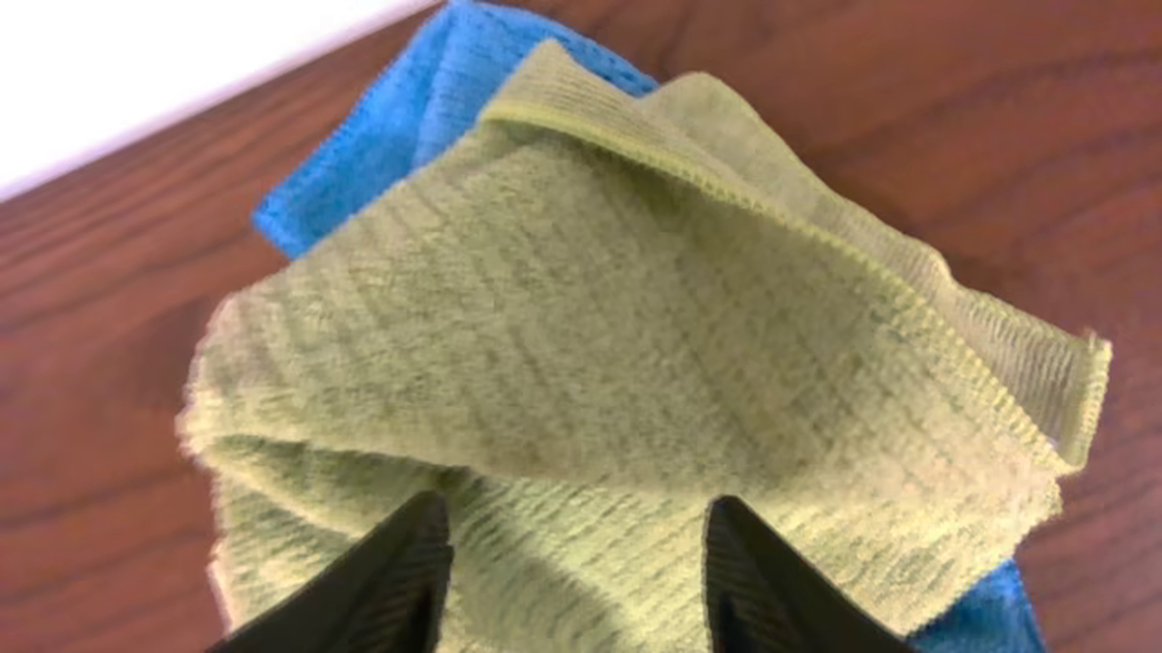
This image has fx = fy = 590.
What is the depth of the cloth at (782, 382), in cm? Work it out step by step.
Physical span ≈ 19.8 cm
Edge pixels: (218, 314), (1094, 420)
Span in pixels = √((1094 - 218)² + (420 - 314)²) = 882 px
Distance from the camera = focal length · physical span / span in pixels = 590 · 19.8 / 882 = 13.2 cm
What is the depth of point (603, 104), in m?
0.141
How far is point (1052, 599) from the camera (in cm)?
16.0
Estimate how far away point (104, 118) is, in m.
0.202
